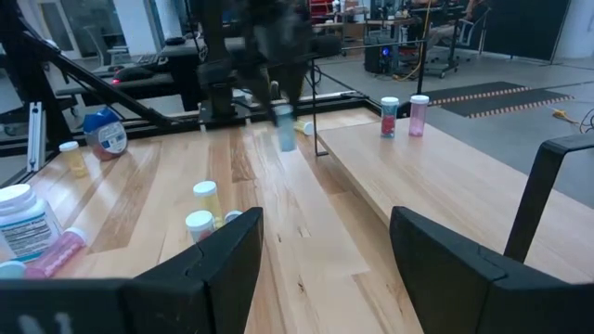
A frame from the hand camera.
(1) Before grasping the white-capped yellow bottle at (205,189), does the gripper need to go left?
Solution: yep
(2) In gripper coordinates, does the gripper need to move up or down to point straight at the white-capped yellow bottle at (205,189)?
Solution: down
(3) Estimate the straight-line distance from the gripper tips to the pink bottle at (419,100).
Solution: about 409 mm
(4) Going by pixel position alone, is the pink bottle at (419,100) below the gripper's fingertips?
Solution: nope
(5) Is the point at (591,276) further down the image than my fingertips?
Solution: yep
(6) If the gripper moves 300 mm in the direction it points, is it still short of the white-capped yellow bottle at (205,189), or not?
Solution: nope
